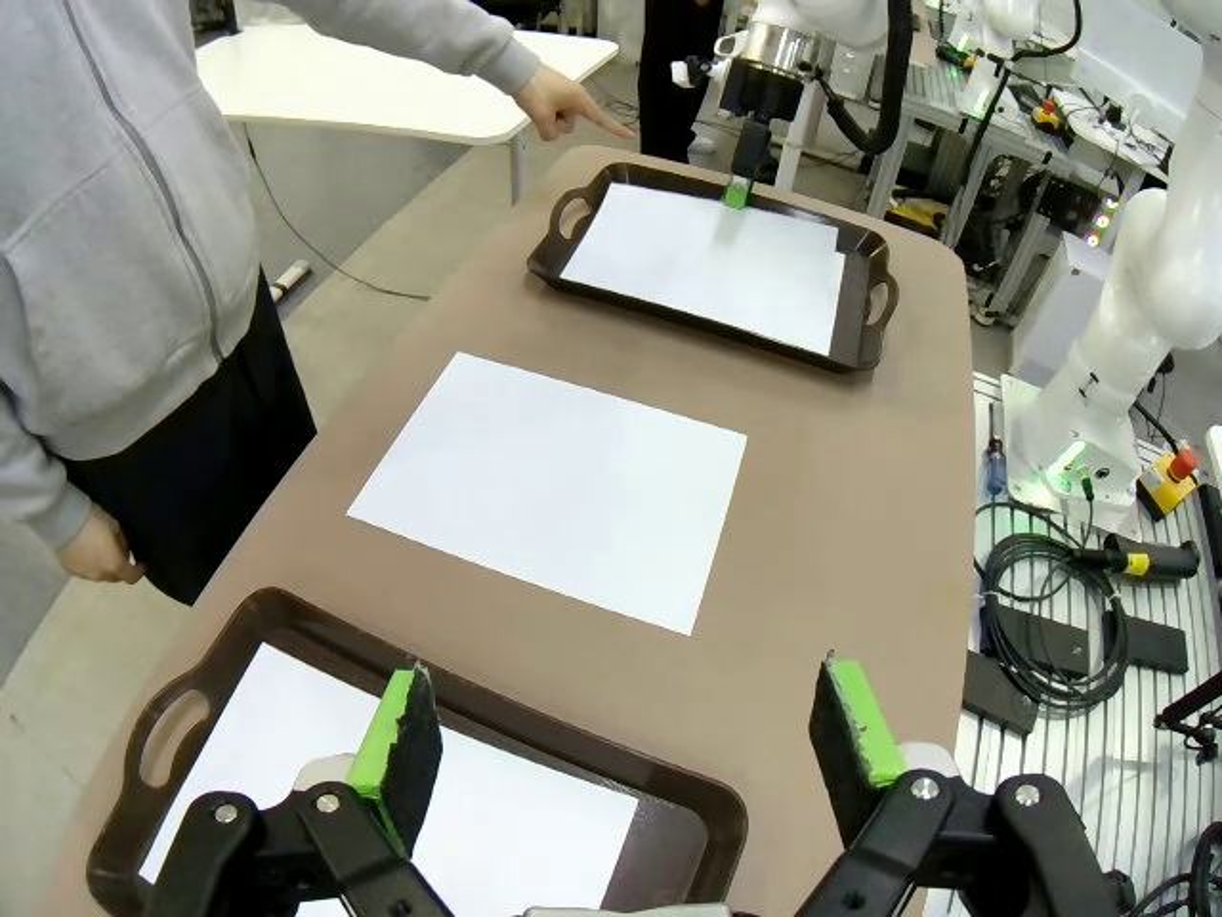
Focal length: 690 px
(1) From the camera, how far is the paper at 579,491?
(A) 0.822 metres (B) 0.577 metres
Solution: (B) 0.577 metres
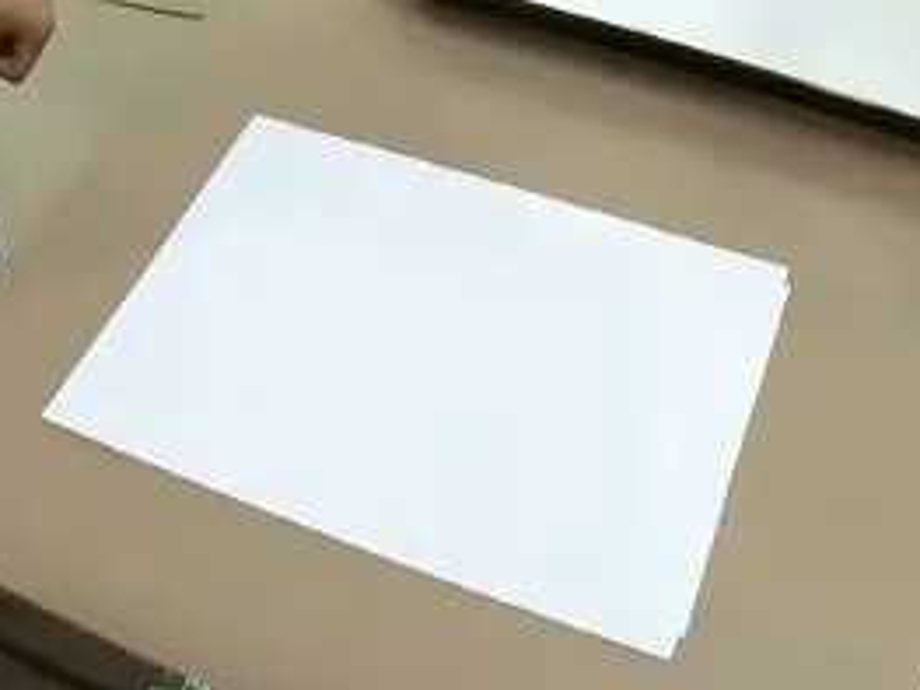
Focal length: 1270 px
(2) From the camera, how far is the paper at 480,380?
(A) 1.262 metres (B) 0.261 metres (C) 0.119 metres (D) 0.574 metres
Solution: (D) 0.574 metres
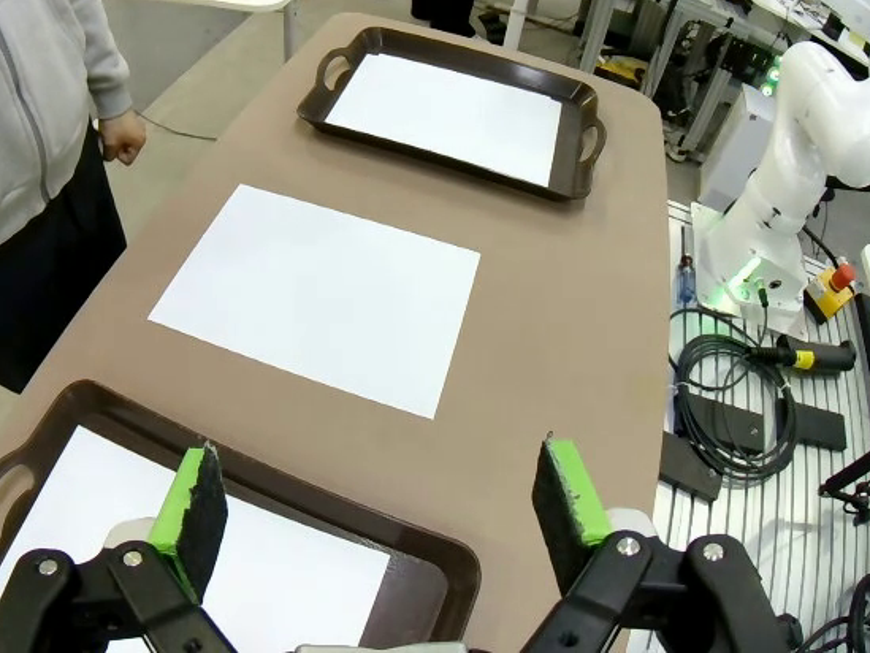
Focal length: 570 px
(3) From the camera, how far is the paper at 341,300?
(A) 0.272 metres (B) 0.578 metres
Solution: (B) 0.578 metres
